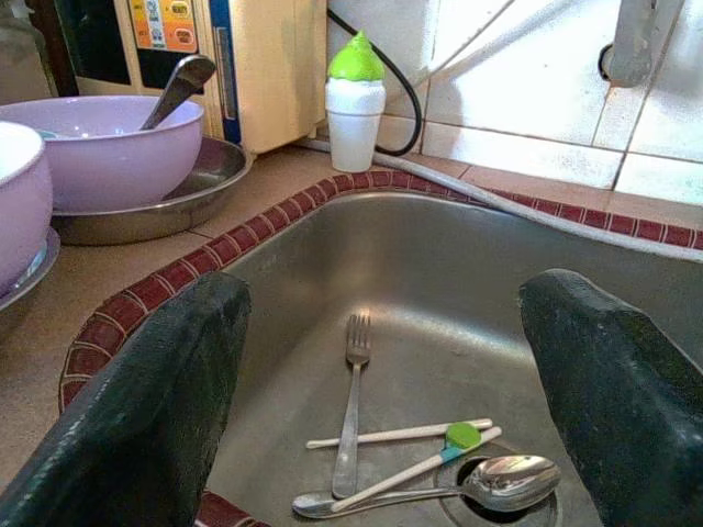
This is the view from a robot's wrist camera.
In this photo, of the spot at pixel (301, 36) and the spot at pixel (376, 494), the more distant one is the spot at pixel (301, 36).
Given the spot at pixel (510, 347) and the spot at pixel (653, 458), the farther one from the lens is the spot at pixel (510, 347).
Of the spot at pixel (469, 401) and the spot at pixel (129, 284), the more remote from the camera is the spot at pixel (469, 401).
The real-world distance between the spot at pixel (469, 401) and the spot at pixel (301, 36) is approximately 359 millimetres.
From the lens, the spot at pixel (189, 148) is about 301 millimetres away.
